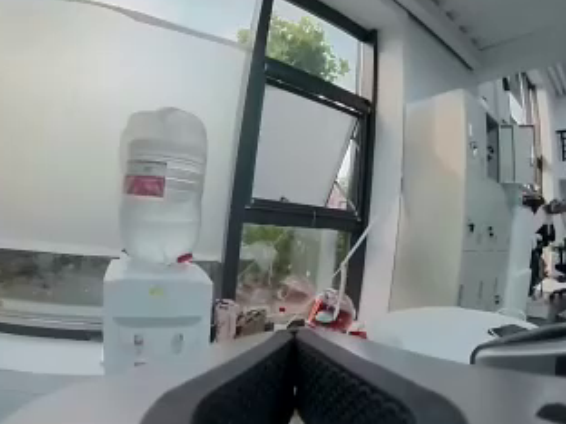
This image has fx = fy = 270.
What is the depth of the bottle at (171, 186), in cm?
76.8
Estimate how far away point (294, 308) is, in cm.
177.2
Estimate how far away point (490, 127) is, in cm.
154.0
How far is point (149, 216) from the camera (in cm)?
69.3
